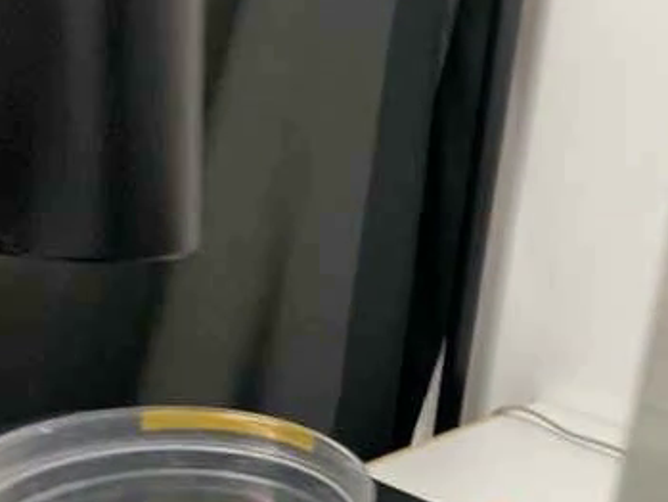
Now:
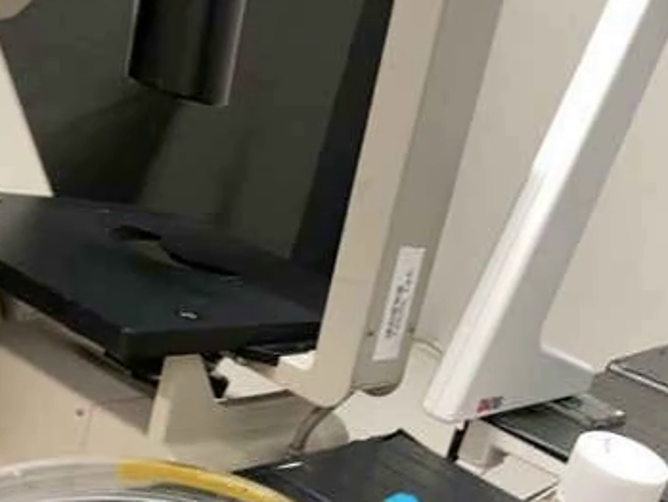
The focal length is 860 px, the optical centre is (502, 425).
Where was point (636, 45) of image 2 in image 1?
out of view
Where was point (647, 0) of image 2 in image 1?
out of view
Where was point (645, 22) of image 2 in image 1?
out of view
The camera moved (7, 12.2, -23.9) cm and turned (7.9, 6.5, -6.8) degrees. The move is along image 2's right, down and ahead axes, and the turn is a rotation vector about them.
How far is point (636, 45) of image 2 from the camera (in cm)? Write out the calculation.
In image 1: out of view, so can't triangulate
Depth ≈ 37.7 cm
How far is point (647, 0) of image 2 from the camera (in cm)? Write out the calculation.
In image 1: out of view, so can't triangulate
Depth ≈ 37.0 cm
